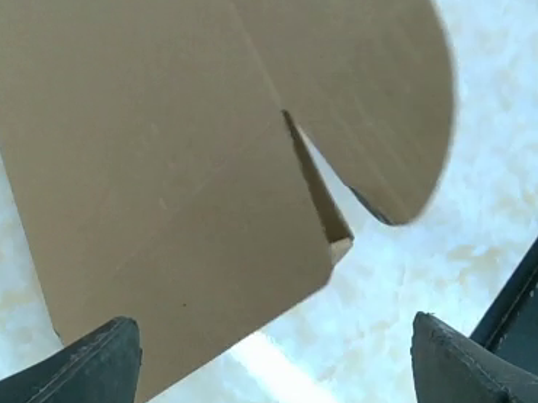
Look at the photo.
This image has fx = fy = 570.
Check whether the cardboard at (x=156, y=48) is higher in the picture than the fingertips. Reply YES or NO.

YES

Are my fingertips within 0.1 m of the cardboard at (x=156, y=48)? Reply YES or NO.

NO

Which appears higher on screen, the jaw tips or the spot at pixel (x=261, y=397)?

the jaw tips

